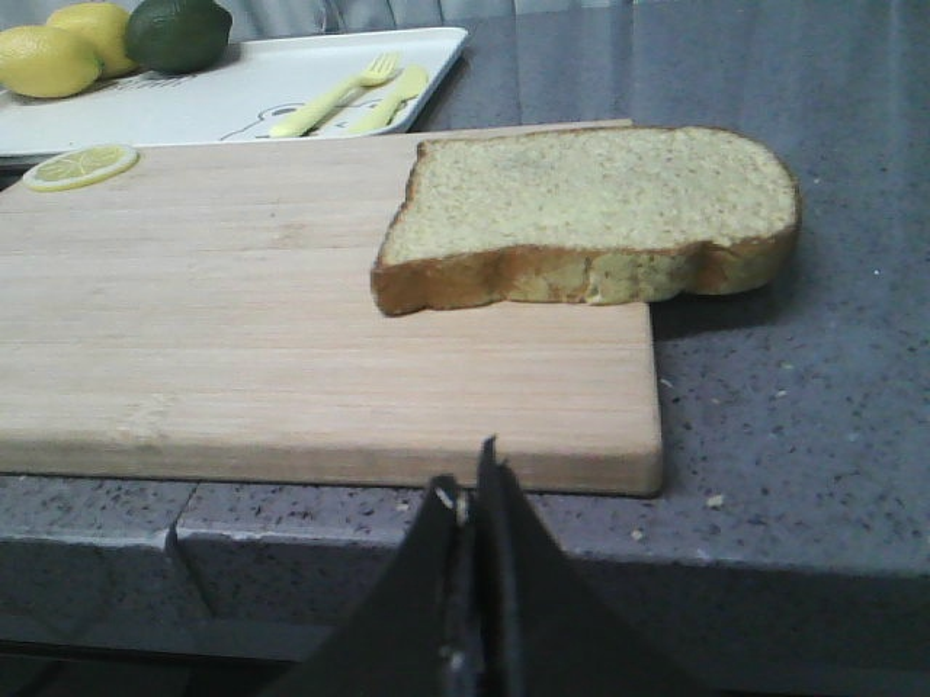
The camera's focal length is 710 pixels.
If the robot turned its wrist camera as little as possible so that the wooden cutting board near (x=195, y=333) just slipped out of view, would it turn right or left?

right

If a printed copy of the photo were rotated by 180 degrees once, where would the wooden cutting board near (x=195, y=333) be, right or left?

right

